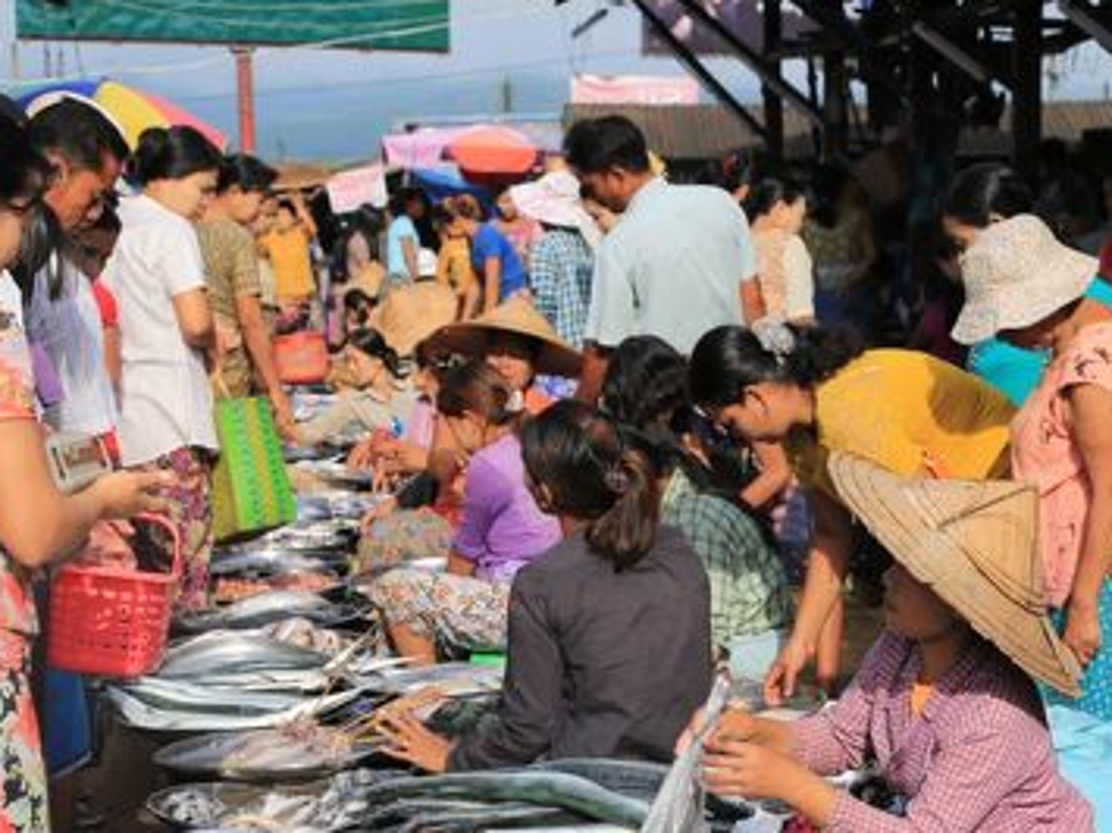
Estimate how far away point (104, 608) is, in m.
4.324
